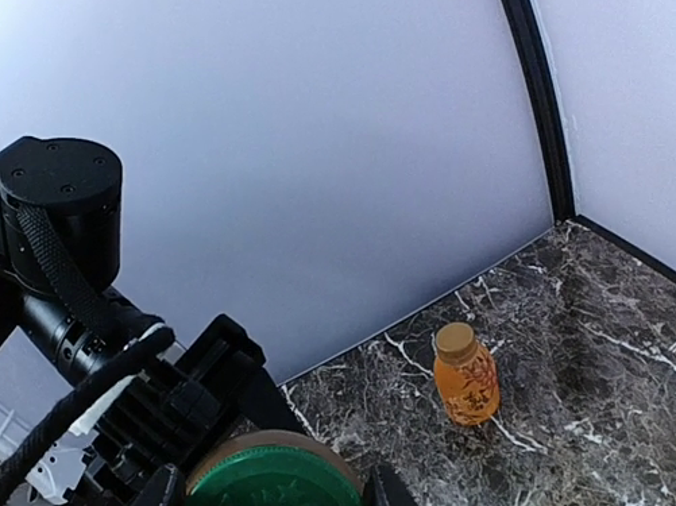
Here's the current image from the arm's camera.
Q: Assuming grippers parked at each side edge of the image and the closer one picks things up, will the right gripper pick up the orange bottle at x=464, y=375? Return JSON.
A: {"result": "yes"}
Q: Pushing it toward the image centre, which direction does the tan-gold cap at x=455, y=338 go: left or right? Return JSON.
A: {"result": "left"}
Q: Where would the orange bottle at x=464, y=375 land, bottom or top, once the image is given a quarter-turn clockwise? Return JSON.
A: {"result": "bottom"}
